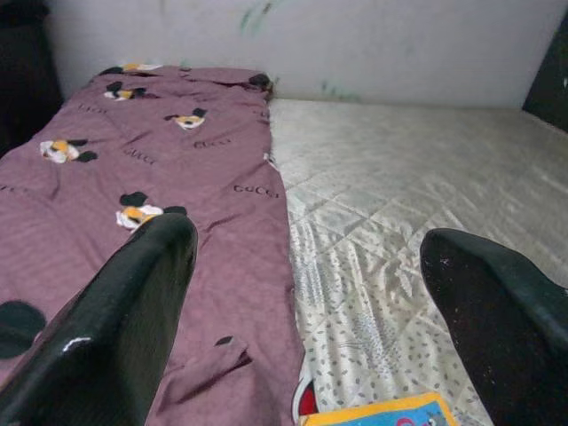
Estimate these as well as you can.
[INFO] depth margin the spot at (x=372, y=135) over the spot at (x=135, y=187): 40.3cm
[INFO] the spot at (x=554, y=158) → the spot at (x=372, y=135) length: 56.6cm
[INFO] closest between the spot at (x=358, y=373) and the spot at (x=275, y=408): the spot at (x=275, y=408)
